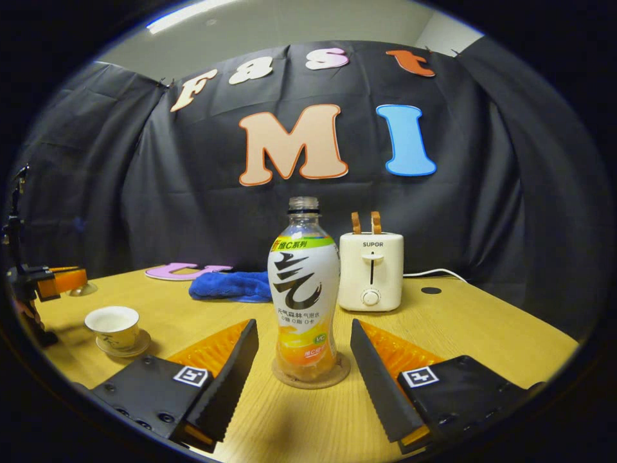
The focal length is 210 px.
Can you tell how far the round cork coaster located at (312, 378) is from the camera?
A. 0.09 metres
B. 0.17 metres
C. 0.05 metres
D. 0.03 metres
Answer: B. 0.17 metres
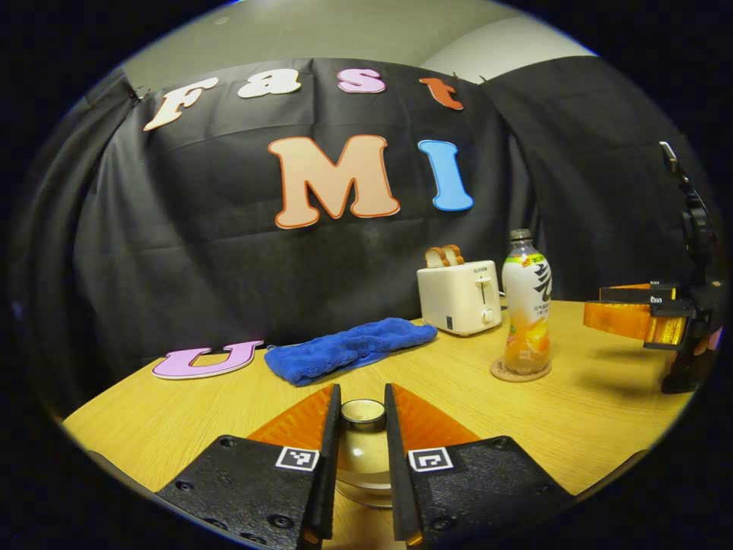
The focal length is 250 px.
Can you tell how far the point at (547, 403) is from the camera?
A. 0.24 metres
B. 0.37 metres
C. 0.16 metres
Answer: C. 0.16 metres
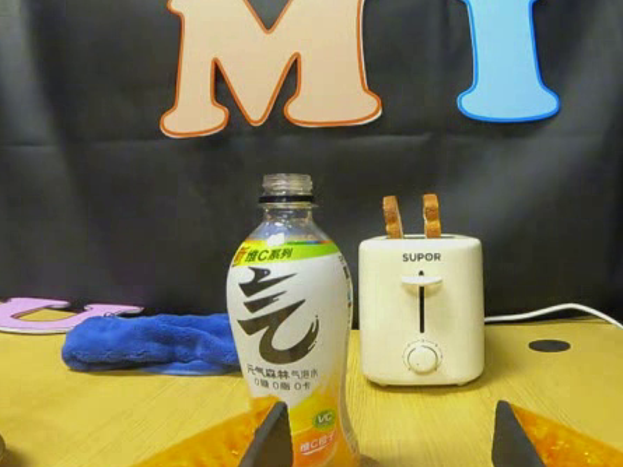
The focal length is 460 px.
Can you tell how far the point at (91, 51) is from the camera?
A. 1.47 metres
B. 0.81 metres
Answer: B. 0.81 metres
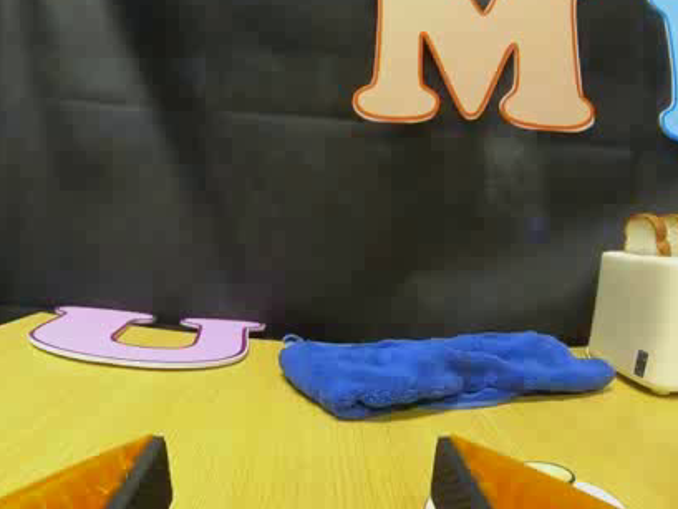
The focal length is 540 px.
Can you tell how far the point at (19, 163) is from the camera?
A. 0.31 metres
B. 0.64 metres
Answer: B. 0.64 metres
